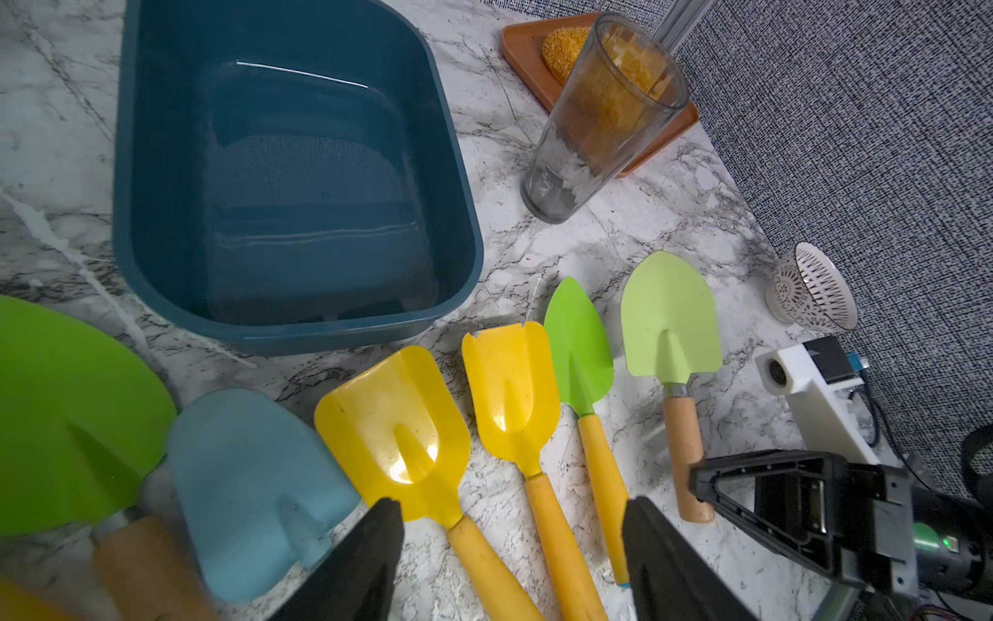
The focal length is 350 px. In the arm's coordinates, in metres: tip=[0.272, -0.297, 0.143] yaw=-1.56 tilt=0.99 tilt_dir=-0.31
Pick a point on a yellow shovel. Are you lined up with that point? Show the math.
Yellow shovel: pixel (391, 425)
Going straight down, the gripper lands at: (412, 503)
Gap right in the image ≈ -0.018 m
Gap up in the image ≈ 0.037 m
Image right, in the arm's axes = (cos(yaw), sin(yaw)) = (cos(-1.56), sin(-1.56)) = (0.011, -1.000)
Image up, in the arm's axes = (-sin(yaw), cos(yaw)) = (1.000, 0.011)
Move = gap right × image right + gap up × image up = -0.018 × (0.011, -1.000) + 0.037 × (1.000, 0.011) = (0.037, 0.018) m
Target = tip + move = (0.272, -0.297) + (0.037, 0.018) = (0.309, -0.279) m
Length of the move = √(0.037² + 0.018²) = 0.041 m
Lined up (within 0.02 m)? 0.041 ≥ 0.02, so no
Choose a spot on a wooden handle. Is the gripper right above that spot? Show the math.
Wooden handle: pixel (150, 580)
Going straight down, the gripper lands at: (412, 503)
Gap right in the image ≈ -0.102 m
Gap up in the image ≈ -0.024 m
Image right, in the arm's axes = (cos(yaw), sin(yaw)) = (cos(-1.56), sin(-1.56)) = (0.011, -1.000)
Image up, in the arm's axes = (-sin(yaw), cos(yaw)) = (1.000, 0.011)
Move = gap right × image right + gap up × image up = -0.102 × (0.011, -1.000) + (-0.024) × (1.000, 0.011) = (-0.025, 0.102) m
Target = tip + move = (0.272, -0.297) + (-0.025, 0.102) = (0.247, -0.195) m
Length of the move = √((-0.025)² + 0.102²) = 0.105 m
Lined up (within 0.02 m)? 0.105 ≥ 0.02, so no
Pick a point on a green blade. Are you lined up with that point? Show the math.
Green blade: pixel (574, 326)
Going straight down, the gripper lands at: (412, 503)
Gap right in the image ≈ 0.120 m
Gap up in the image ≈ 0.122 m
Image right, in the arm's axes = (cos(yaw), sin(yaw)) = (cos(-1.56), sin(-1.56)) = (0.011, -1.000)
Image up, in the arm's axes = (-sin(yaw), cos(yaw)) = (1.000, 0.011)
Move = gap right × image right + gap up × image up = 0.120 × (0.011, -1.000) + 0.122 × (1.000, 0.011) = (0.123, -0.119) m
Target = tip + move = (0.272, -0.297) + (0.123, -0.119) = (0.395, -0.416) m
Length of the move = √(0.123² + (-0.119)²) = 0.171 m
Lined up (within 0.02 m)? 0.171 ≥ 0.02, so no
